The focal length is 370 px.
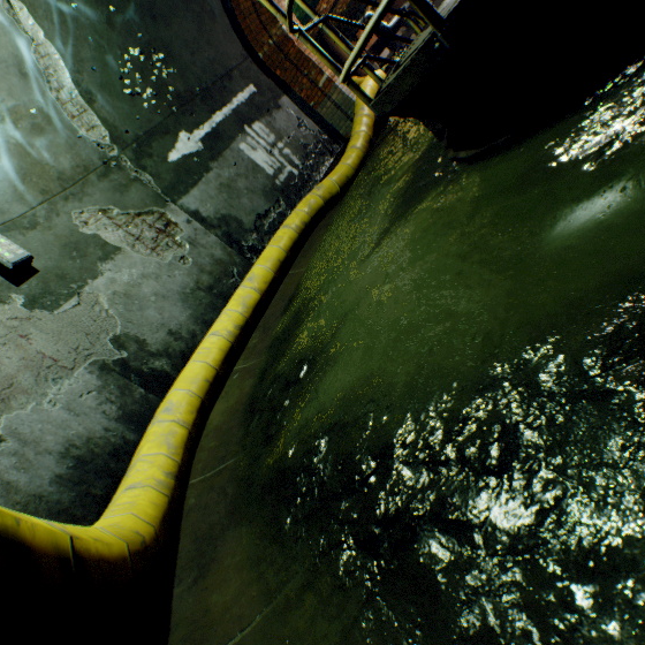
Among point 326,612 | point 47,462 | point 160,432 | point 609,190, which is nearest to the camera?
point 326,612

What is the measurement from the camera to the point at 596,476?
1041 millimetres

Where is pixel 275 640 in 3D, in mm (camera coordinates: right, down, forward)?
(-169, 1144, 1291)

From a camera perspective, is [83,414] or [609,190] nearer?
[609,190]

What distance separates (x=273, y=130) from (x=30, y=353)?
19.5 feet

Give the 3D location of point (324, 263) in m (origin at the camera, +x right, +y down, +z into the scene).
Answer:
(0.01, -0.81, 5.09)

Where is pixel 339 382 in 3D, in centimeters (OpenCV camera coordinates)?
(12, 45, 273)

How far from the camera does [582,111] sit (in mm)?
1904

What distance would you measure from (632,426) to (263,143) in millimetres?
7235

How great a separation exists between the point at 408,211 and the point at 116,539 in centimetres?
363

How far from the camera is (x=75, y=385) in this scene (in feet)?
10.8

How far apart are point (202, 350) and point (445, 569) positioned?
3.57 metres

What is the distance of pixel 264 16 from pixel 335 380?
26.2 feet

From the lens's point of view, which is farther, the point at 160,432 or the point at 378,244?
the point at 378,244

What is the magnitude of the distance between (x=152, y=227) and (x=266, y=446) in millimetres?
3784

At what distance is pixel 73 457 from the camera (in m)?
2.75

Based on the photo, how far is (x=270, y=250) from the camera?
556 centimetres

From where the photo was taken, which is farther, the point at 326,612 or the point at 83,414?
the point at 83,414

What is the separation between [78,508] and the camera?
2.43 m

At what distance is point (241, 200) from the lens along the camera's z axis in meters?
6.16

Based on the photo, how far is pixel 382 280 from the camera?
329 centimetres

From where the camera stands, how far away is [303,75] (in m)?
7.84

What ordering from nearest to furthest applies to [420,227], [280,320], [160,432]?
[160,432]
[420,227]
[280,320]
